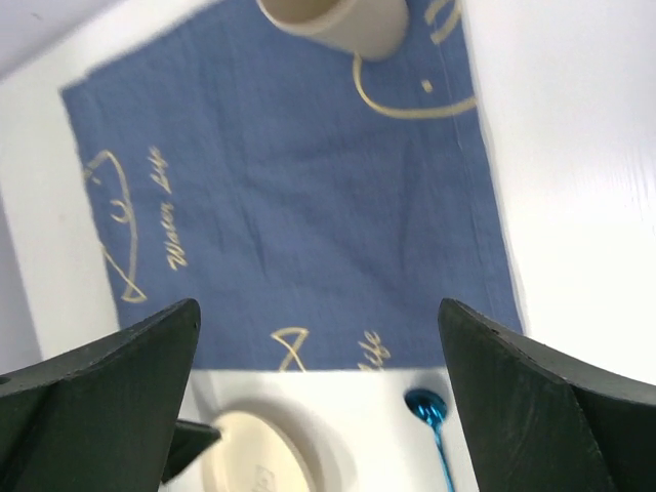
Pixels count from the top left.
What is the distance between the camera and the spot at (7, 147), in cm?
66.7 cm
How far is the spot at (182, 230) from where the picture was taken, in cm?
50.7 cm
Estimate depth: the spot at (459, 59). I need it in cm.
33.3 cm
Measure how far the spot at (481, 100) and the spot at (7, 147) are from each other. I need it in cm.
74.7 cm
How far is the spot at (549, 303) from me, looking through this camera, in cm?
33.4 cm
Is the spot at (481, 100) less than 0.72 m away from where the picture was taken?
yes
